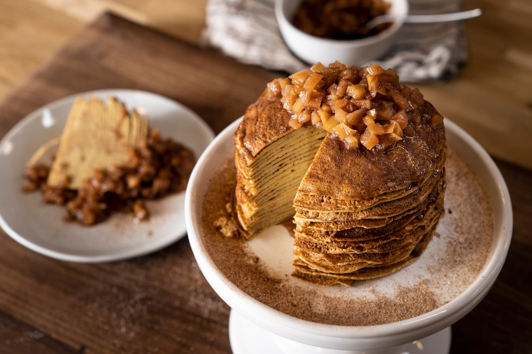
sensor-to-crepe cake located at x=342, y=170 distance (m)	0.575
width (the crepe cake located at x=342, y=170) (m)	0.182
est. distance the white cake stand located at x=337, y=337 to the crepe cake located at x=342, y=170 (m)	0.128
